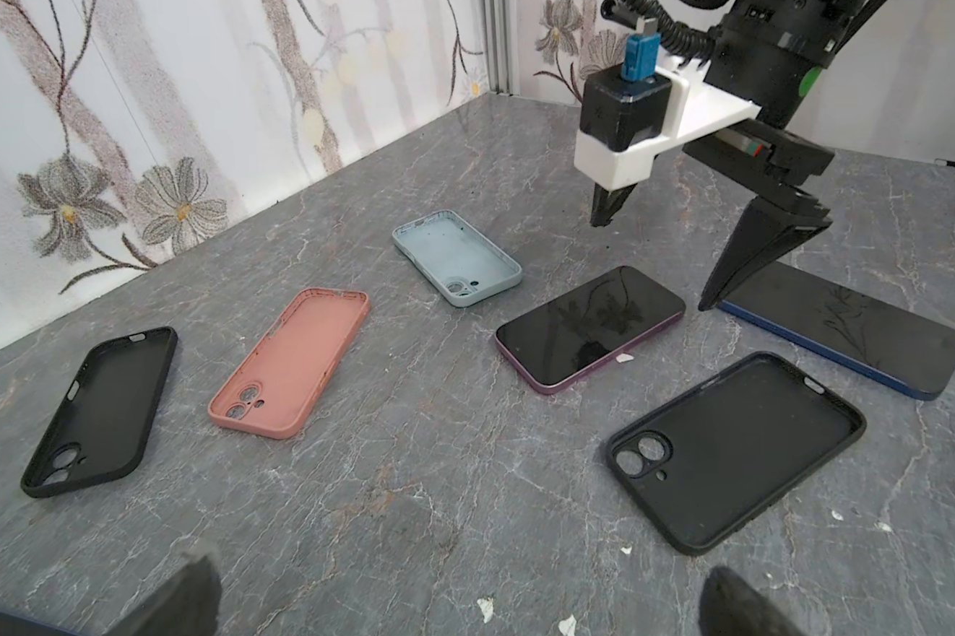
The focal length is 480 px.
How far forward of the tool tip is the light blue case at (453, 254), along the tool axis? Approximately 15.6 inches.
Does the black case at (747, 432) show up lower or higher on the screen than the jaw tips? Higher.
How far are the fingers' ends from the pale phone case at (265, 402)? Approximately 12.1 inches.
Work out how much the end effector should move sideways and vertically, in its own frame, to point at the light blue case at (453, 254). 0.1 inches right, then 3.5 inches down.
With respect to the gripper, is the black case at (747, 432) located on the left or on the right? Right.
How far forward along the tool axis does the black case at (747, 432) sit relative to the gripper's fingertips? Approximately 6.8 inches.
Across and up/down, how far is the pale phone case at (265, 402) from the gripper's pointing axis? 5.6 inches left, then 5.4 inches down.
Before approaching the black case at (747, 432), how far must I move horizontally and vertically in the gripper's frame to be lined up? 7.2 inches right, then 4.5 inches down.
